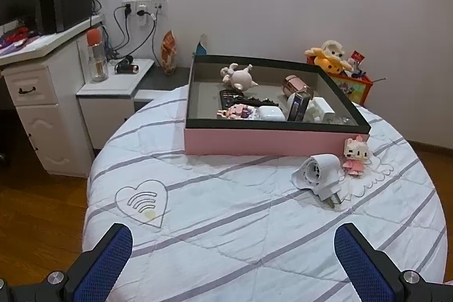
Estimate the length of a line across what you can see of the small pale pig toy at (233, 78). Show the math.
Physical size ≈ 5.5 cm
Edges: (222, 82), (250, 73)
Size in pixels = √((250 − 222)² + (82 − 73)²) = 29 px
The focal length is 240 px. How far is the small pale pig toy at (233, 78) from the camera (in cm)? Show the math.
Distance from the camera = focal length × physical size / size in pixels = 240 × 5.5 / 29 = 45.5 cm
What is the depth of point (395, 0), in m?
0.940
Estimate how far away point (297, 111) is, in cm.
33.8
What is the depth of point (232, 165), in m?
0.327
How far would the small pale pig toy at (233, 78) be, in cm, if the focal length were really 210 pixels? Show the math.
Distance from the camera = focal length × physical size / size in pixels = 210 × 5.5 / 29 = 39.8 cm
